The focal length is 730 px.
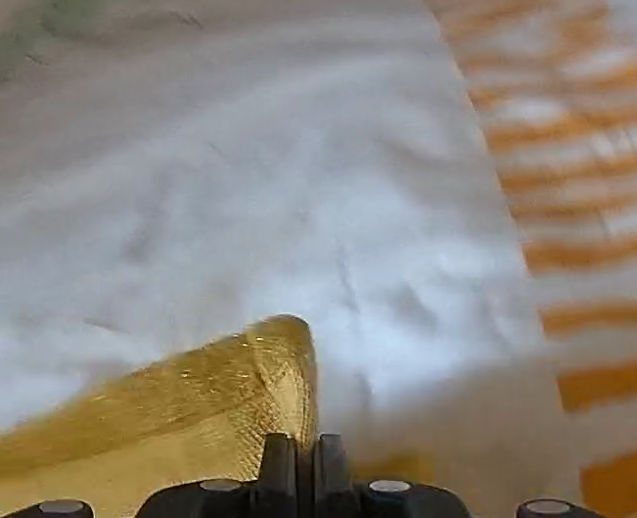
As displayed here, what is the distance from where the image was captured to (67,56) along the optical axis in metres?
0.578

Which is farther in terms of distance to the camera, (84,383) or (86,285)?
(86,285)

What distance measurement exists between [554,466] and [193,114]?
291mm

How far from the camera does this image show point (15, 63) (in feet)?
2.091

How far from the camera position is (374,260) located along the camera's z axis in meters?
0.252

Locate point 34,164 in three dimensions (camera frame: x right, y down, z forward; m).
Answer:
(-0.176, -0.059, 0.427)

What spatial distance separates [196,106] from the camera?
15.64 inches

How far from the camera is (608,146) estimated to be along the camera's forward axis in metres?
0.262

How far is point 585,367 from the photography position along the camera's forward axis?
182 millimetres

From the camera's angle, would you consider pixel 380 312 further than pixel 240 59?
No

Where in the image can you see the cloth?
[138,416]

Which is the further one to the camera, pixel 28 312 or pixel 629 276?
pixel 28 312

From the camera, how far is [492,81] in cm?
31.7

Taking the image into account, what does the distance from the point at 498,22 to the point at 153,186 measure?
7.86 inches

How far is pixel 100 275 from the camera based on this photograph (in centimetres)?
30.6

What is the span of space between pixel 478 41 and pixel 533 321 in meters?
0.198

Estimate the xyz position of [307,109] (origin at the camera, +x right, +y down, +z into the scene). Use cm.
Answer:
(-0.5, -7.2, 34.6)

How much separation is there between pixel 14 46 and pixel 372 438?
0.646 meters
